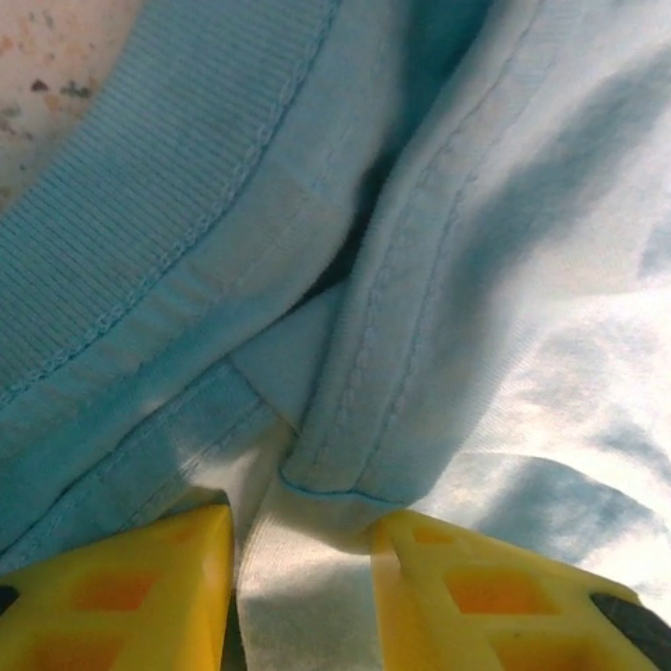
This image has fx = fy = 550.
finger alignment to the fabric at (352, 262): 0.3 inches right and 1.8 inches up
